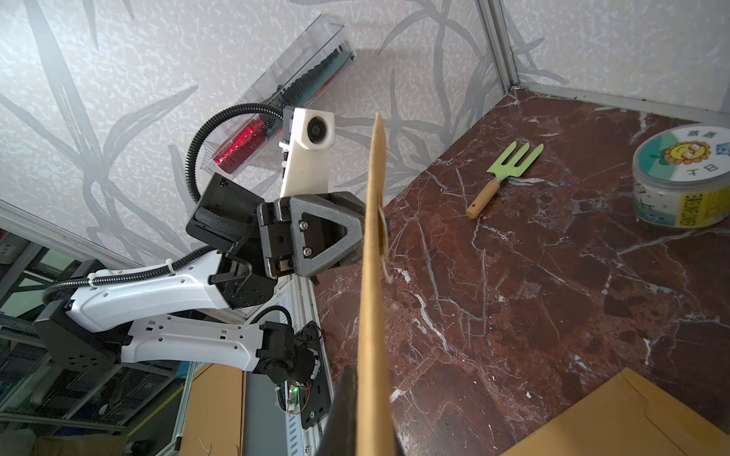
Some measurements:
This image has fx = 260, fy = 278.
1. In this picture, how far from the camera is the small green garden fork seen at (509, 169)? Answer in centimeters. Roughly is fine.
51 centimeters
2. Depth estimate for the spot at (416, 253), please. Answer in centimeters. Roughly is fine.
56 centimeters
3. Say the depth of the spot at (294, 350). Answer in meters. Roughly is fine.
0.51 meters
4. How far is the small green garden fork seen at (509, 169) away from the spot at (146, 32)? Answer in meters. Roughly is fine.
0.71 meters
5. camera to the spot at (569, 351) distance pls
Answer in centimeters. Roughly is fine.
32 centimeters
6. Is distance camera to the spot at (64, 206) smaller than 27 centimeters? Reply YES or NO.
NO
